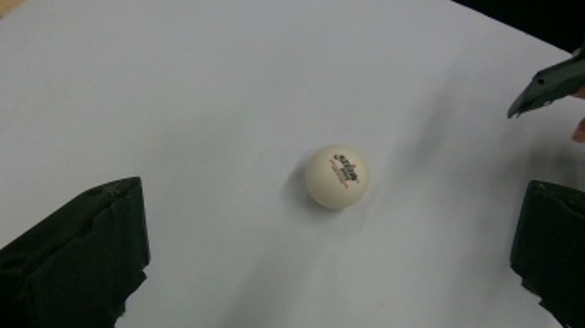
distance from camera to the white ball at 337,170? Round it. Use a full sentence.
In this image, the depth of the white ball at 337,170 is roughly 0.22 m.
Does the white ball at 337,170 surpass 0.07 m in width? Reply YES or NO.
NO
